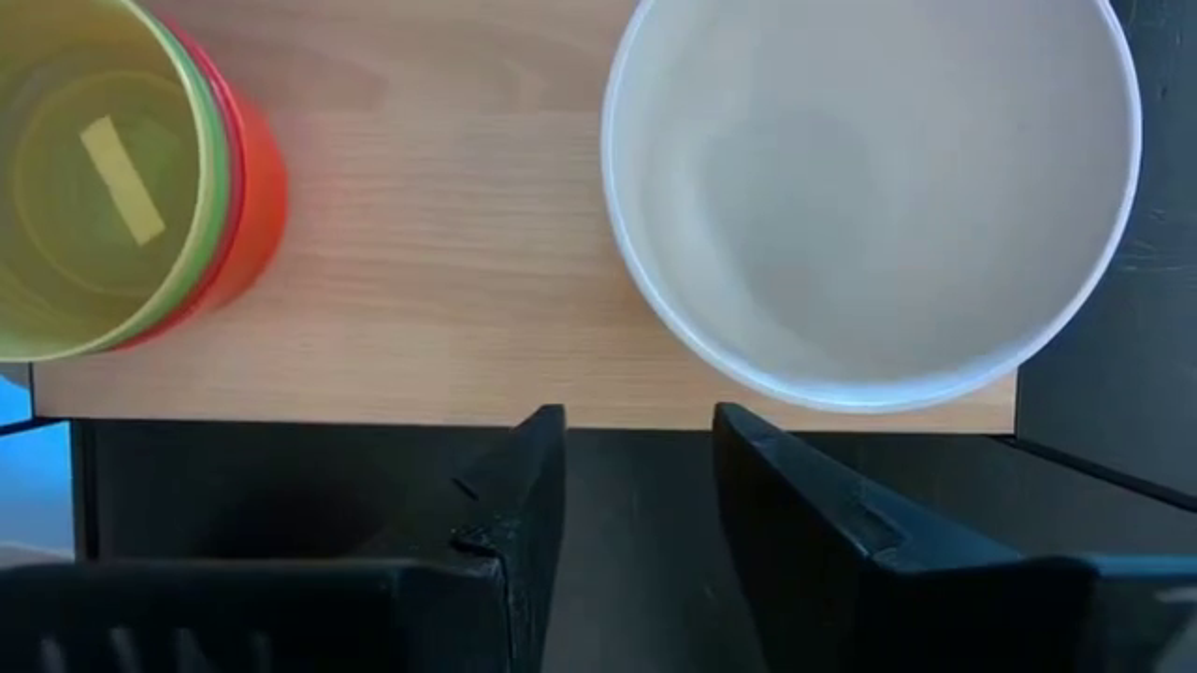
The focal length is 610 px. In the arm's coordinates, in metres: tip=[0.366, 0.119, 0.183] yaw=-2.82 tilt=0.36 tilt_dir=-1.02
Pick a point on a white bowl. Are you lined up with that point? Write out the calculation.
White bowl: pixel (870, 187)
Going straight down, the gripper lands at: (653, 377)
Error right in the image ~ 0.083 m
Error up in the image ~ 0.073 m
Image right, in the arm's axes = (cos(yaw), sin(yaw)) = (cos(-2.82), sin(-2.82)) = (-0.949, -0.316)
Image up, in the arm's axes = (-sin(yaw), cos(yaw)) = (0.316, -0.949)
Move = error right * image right + error up * image up = 0.083 * (-0.949, -0.316) + 0.073 * (0.316, -0.949) = (-0.056, -0.096) m
New position = tip + move = (0.366, 0.119) + (-0.056, -0.096) = (0.310, 0.023) m
Length of the move = sqrt((-0.056)**2 + (-0.096)**2) = 0.111 m
Lined up (within 0.02 m)? 0.111 >= 0.02, so no
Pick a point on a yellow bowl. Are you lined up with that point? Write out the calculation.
Yellow bowl: pixel (85, 169)
Going straight down, the gripper lands at: (653, 377)
Error right in the image ~ -0.205 m
Error up in the image ~ 0.077 m
Image right, in the arm's axes = (cos(yaw), sin(yaw)) = (cos(-2.82), sin(-2.82)) = (-0.949, -0.316)
Image up, in the arm's axes = (-sin(yaw), cos(yaw)) = (0.316, -0.949)
Move = error right * image right + error up * image up = -0.205 * (-0.949, -0.316) + 0.077 * (0.316, -0.949) = (0.219, -0.008) m
New position = tip + move = (0.366, 0.119) + (0.219, -0.008) = (0.585, 0.111) m
Length of the move = sqrt(0.219**2 + (-0.008)**2) = 0.219 m
Lined up (within 0.02 m)? 0.219 >= 0.02, so no
